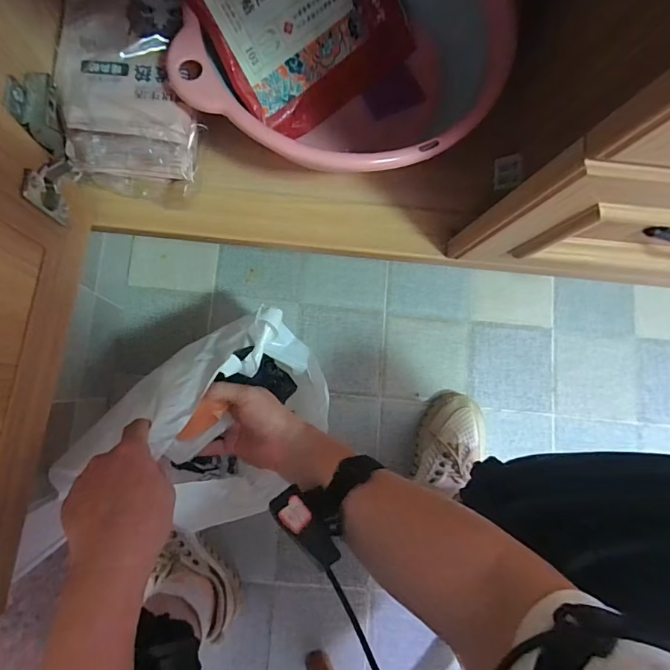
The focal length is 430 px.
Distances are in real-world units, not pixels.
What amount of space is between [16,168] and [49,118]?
0.232 feet

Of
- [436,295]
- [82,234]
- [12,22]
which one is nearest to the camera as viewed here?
[12,22]

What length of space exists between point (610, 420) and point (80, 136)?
0.896 meters

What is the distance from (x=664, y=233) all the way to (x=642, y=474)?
0.221 m

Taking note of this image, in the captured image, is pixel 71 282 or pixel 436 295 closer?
pixel 71 282

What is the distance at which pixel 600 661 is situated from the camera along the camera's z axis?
0.251 metres

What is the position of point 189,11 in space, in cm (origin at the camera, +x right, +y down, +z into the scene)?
(-11.8, -26.0, 32.4)

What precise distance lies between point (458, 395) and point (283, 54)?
1.863 ft

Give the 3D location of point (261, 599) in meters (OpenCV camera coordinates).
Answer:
(-0.122, 0.411, 0.680)

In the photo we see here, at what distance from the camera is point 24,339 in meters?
0.297

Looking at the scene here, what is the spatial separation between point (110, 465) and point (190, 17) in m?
0.355

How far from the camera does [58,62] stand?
326 mm

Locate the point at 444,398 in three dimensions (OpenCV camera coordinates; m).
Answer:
(0.172, 0.102, 0.761)

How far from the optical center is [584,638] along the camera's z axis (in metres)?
0.258

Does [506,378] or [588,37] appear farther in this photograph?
[506,378]

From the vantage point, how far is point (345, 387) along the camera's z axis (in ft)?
2.464

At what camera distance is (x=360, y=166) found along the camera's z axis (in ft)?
1.181

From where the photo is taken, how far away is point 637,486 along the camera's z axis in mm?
447

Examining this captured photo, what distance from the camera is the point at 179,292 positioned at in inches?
27.70

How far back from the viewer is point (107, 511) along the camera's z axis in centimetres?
27.9

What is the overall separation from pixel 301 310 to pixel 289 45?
424 millimetres

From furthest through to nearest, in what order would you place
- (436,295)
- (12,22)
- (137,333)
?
(436,295), (137,333), (12,22)
